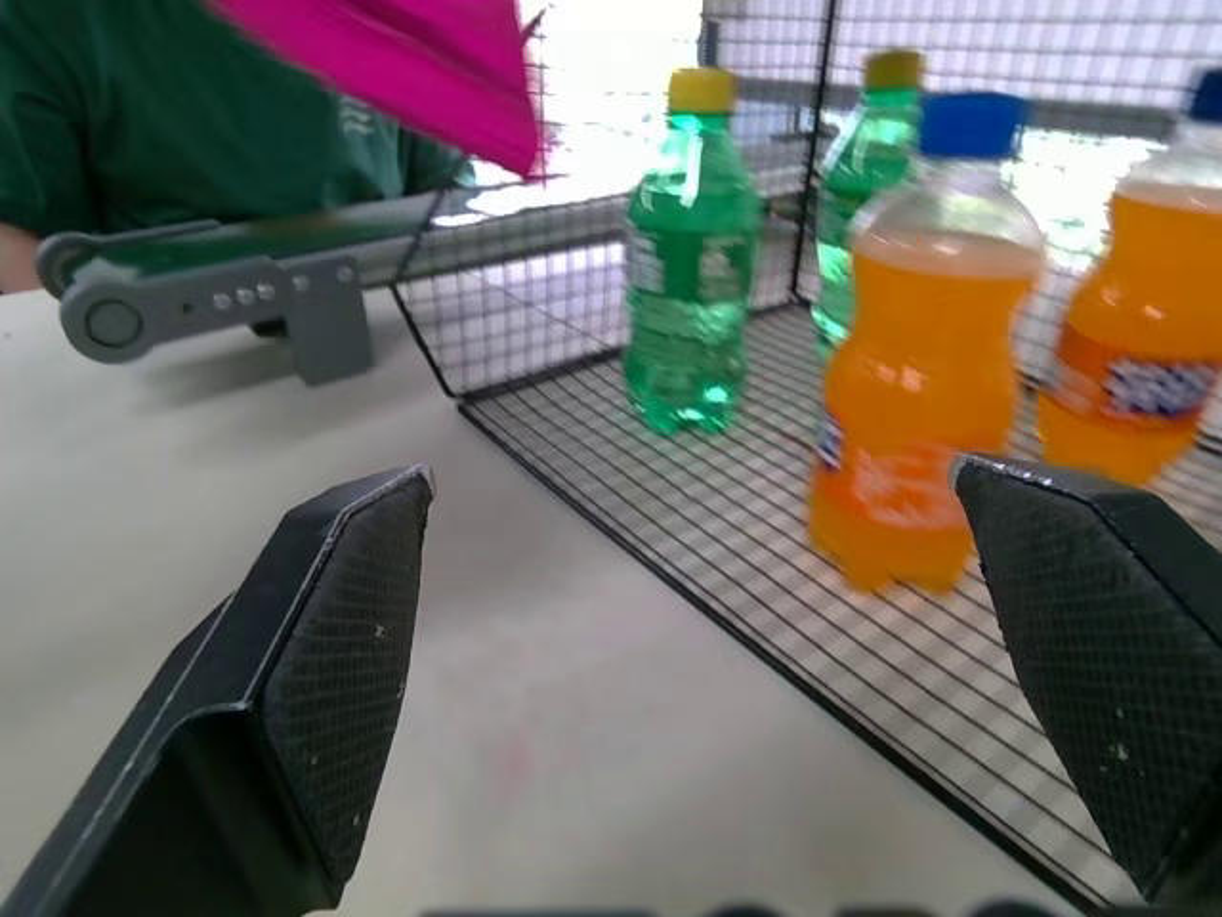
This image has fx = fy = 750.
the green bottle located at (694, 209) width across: 0.057 m.
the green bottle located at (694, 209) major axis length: 0.158 m.
